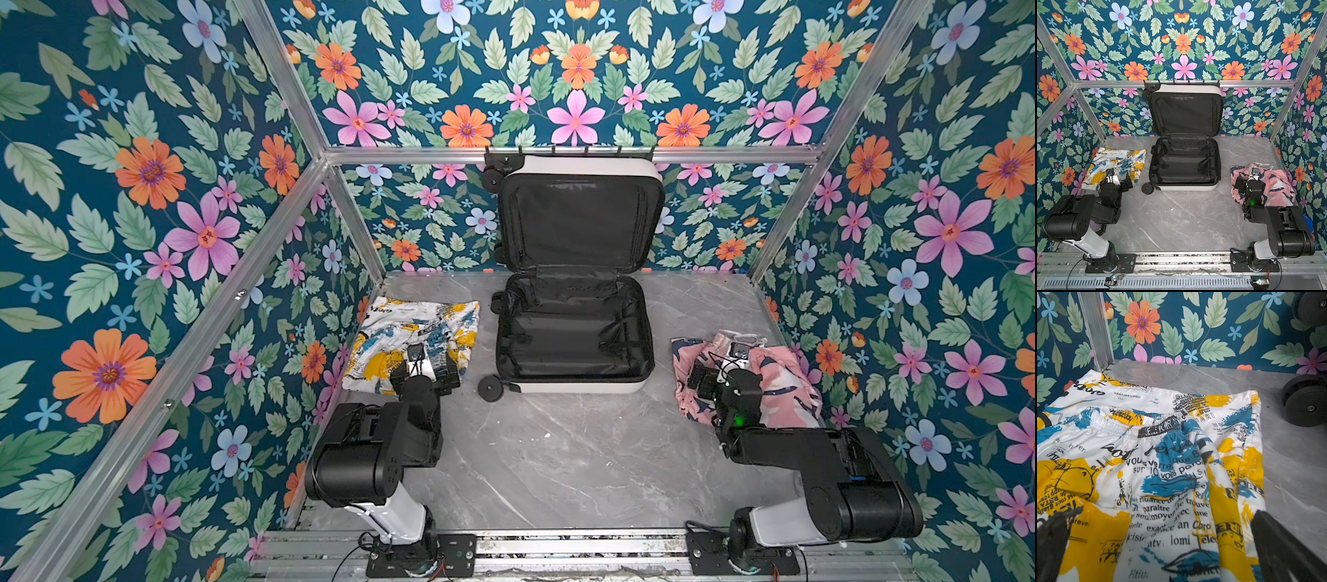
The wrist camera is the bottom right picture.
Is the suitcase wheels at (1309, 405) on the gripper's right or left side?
Right
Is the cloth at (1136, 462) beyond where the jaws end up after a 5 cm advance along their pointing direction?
Yes
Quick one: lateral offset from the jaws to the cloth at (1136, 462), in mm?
Left 25 mm
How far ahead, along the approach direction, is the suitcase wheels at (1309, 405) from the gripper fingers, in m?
About 0.170 m
